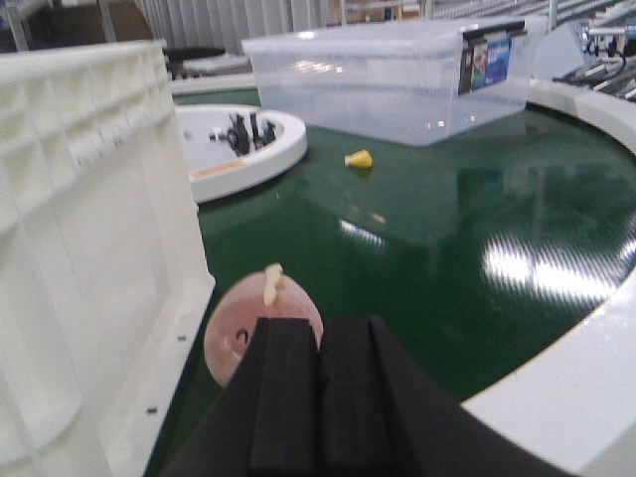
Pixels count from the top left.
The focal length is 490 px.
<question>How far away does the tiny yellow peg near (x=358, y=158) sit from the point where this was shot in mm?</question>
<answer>The camera is 802 mm from the tiny yellow peg near (x=358, y=158).</answer>
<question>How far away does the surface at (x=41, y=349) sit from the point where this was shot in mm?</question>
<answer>The camera is 216 mm from the surface at (x=41, y=349).</answer>
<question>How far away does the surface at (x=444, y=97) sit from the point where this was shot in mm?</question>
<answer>The camera is 852 mm from the surface at (x=444, y=97).</answer>
